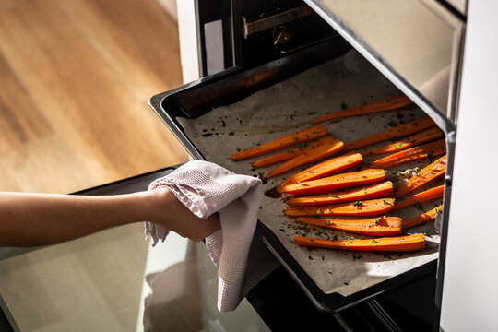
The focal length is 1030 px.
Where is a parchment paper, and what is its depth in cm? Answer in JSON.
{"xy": [294, 117], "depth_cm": 150.6}
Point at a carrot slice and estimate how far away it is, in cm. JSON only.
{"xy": [368, 243], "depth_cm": 127.5}
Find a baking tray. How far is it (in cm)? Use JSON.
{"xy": [242, 89], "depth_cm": 150.4}
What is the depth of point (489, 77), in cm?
95.1
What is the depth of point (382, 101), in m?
1.506
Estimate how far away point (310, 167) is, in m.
1.441
